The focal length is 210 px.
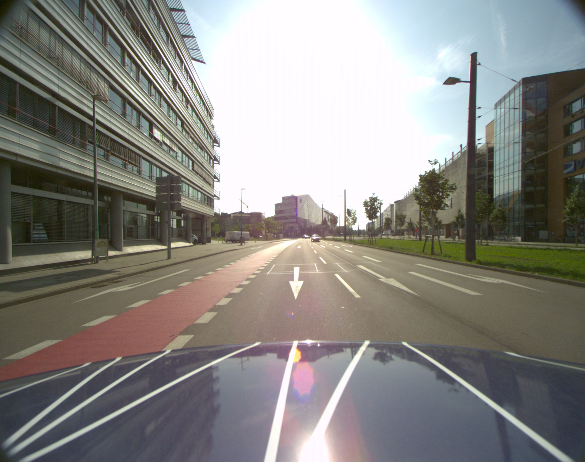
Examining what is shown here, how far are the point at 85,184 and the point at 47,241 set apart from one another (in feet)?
13.3

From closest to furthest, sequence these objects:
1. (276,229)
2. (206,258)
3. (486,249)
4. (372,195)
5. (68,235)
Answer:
(68,235) → (206,258) → (486,249) → (372,195) → (276,229)

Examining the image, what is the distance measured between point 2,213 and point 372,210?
2581cm

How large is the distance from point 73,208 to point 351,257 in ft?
53.5

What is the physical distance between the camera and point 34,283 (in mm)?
7487

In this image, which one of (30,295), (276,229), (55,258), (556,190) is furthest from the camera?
(276,229)

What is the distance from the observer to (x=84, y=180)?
36.7 feet

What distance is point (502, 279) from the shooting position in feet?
22.5

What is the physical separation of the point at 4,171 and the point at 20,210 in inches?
74.7

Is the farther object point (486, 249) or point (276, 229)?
point (276, 229)

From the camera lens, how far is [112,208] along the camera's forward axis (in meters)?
13.9

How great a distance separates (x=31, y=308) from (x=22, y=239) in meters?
6.88

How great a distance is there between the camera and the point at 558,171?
113ft

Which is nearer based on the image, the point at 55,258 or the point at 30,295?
the point at 30,295

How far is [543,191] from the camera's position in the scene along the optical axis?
37324 millimetres

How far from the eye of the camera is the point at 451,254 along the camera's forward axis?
15.5 meters

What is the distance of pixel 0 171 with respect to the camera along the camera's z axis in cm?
813

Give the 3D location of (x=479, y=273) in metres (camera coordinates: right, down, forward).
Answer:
(7.08, 1.63, 7.84)

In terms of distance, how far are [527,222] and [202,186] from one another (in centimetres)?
5544

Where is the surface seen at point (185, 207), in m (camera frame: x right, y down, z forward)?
(-11.65, -2.55, 23.44)

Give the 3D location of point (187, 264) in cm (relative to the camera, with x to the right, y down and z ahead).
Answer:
(-632, 204, 1290)

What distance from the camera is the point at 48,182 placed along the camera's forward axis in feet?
34.8

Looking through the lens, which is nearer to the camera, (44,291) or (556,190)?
(44,291)
